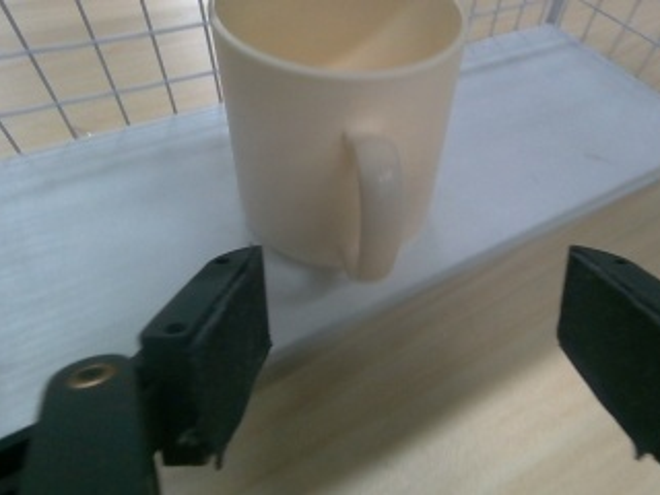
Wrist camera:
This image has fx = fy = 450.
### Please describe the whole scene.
A cream mug stands on a pale, flat shelf with a wire mesh behind it. Two dark gripper fingers reach in from the left and right, and a light wood-look surface is visible below the shelf.

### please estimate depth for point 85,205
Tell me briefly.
The picture puts point 85,205 at a depth of 20.9 cm.

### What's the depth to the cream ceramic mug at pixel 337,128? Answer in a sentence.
The camera is separated from the cream ceramic mug at pixel 337,128 by 13.6 cm.

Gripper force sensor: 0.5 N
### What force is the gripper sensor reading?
The gripper force sensor reads 0.5 N.

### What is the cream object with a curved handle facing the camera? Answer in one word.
Mug

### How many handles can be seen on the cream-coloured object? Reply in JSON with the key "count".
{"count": 1}

